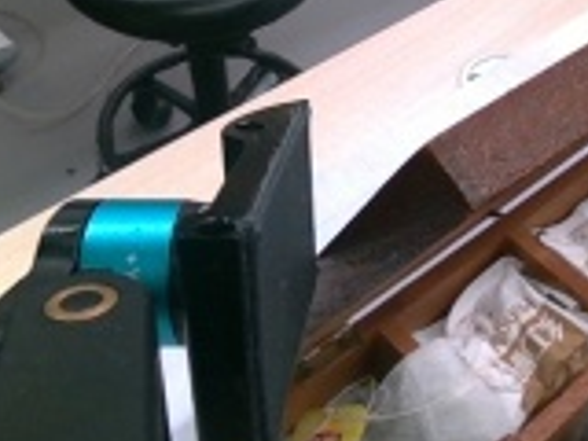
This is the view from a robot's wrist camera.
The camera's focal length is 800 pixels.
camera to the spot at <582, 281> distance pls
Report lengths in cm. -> The spot at <582, 281> sits about 27.5 cm away.
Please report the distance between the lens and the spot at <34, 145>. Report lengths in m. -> The depth is 1.352 m.
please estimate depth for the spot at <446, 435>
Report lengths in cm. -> 24.3 cm, roughly.
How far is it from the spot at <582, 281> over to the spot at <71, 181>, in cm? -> Looks like 112.0 cm.
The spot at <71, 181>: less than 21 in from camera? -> No
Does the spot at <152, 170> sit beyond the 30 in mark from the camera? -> No
